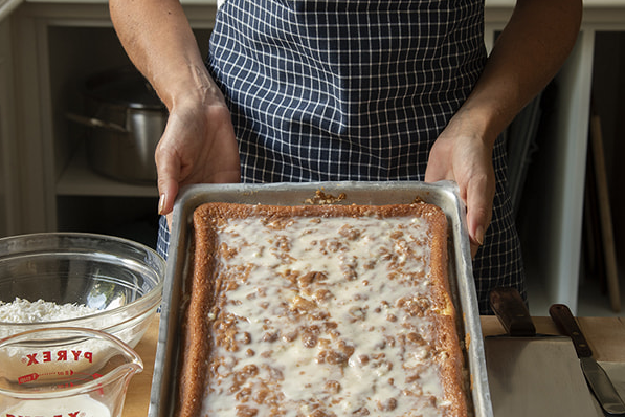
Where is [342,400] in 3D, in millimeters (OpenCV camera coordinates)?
(21, 134, 760)

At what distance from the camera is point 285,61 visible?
1.25 meters

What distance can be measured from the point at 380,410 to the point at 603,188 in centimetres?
151

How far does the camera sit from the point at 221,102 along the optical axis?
116 centimetres

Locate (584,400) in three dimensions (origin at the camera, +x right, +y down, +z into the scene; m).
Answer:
(0.22, 0.16, 0.89)

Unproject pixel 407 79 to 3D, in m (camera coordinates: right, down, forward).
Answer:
(0.11, -0.15, 1.23)

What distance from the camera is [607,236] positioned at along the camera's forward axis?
2194mm

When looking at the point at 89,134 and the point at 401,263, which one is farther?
the point at 89,134

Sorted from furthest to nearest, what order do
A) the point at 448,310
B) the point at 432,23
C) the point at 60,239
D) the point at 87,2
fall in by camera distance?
the point at 87,2, the point at 432,23, the point at 60,239, the point at 448,310

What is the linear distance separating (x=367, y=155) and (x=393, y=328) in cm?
45

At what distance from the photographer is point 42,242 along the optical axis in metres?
1.03

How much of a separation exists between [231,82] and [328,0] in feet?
0.57

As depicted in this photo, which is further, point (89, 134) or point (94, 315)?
point (89, 134)

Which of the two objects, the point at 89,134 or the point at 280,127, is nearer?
the point at 280,127

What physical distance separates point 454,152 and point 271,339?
34 centimetres

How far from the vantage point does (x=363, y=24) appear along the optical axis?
3.96 feet

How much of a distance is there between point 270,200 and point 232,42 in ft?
1.28

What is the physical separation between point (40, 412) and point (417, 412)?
0.26 metres

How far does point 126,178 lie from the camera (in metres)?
2.24

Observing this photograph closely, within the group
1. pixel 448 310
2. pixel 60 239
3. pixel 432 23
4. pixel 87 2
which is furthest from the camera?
pixel 87 2

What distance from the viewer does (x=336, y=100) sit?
4.05 feet

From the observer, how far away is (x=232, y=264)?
0.89 metres

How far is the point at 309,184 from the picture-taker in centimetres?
97
